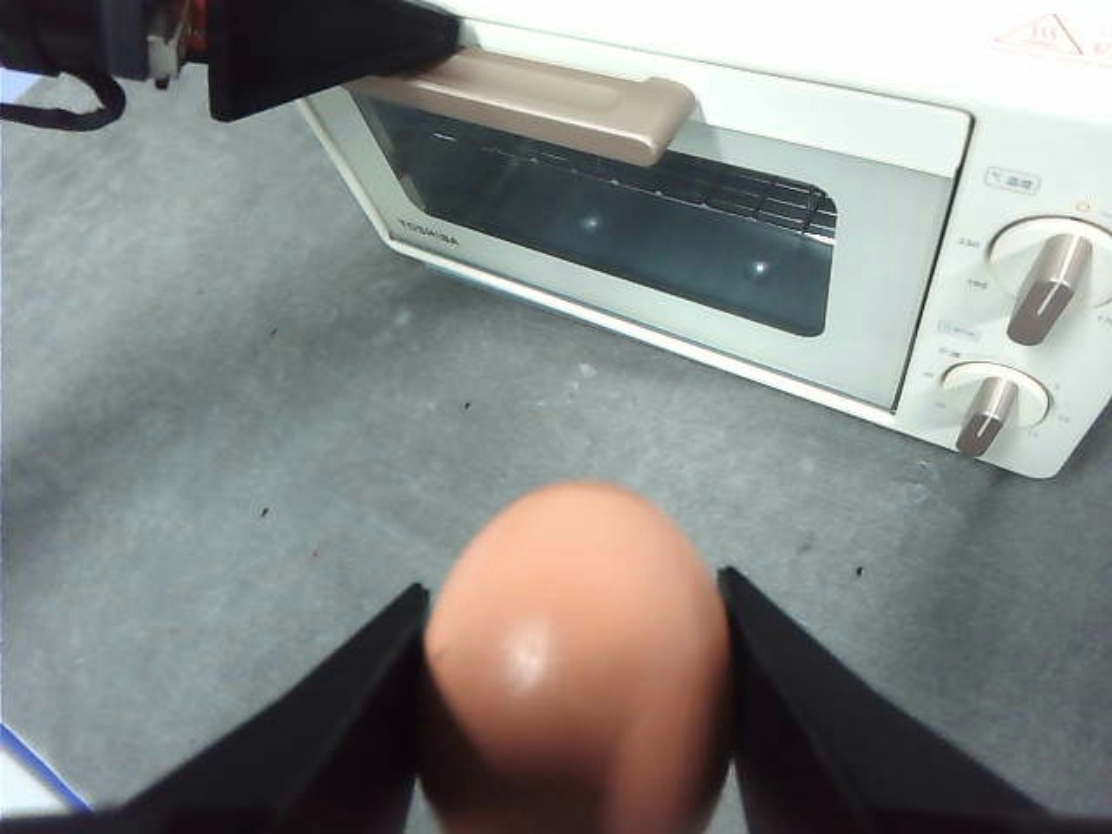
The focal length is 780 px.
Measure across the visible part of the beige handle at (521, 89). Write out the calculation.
Actual span ≈ 2.5 cm
Opposite edges: (512, 133), (528, 62)
Span in the image = √((528 − 512)² + (133 − 62)²) = 73 px
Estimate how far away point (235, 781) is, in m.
0.071
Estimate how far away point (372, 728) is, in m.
0.089
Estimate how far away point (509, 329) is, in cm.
45.4
